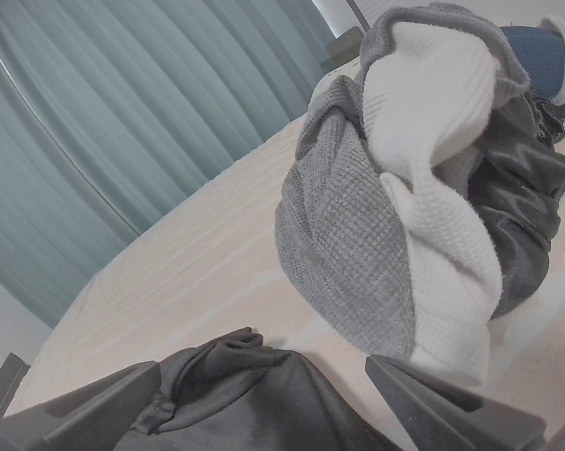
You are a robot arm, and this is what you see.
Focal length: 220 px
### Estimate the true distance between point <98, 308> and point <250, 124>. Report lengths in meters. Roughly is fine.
It's about 1.20 m.

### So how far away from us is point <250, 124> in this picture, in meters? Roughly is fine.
Roughly 1.28 m.

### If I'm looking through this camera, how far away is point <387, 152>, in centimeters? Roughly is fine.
9 cm from the camera.

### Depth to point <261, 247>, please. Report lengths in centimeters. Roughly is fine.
Approximately 25 cm.

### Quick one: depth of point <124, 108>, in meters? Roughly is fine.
I'd say 1.04 m.

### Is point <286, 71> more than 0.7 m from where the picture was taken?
yes

